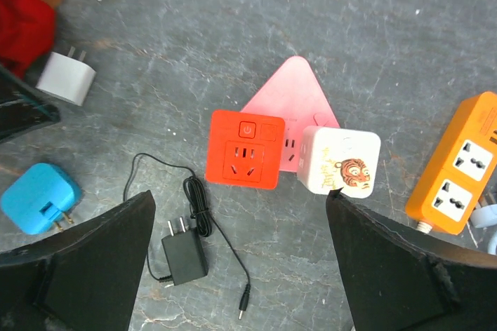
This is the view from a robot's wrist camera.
<question>In a top-to-bottom list of what's in the photo, would the black plug at (182, 243) be placed ahead of the pink triangular socket at (289, 99)?</question>
<answer>No</answer>
<question>Would moving the gripper leftward in the image take it from the black plug at (182, 243) toward the white charger at (68, 75)?</question>
<answer>Yes</answer>
<question>Suppose I rotate this shot 90° counterclockwise to make it portrait. Will the white charger at (68, 75) sit higher or lower in the frame than the black plug at (182, 243)?</question>
<answer>Lower</answer>
<question>Once the picture is rotated 180 degrees, which would have the larger top-origin y pixel value, the black plug at (182, 243) or the red cube socket at (246, 134)?</question>
<answer>The red cube socket</answer>
